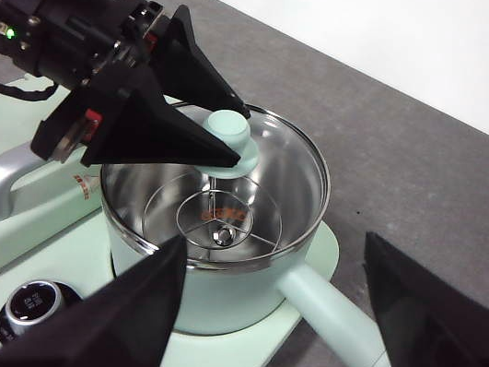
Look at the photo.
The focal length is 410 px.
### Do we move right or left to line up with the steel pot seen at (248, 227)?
left

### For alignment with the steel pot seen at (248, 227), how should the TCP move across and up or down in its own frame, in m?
left: 0.021 m; down: 0.099 m

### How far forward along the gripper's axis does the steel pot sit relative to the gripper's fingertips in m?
0.169 m

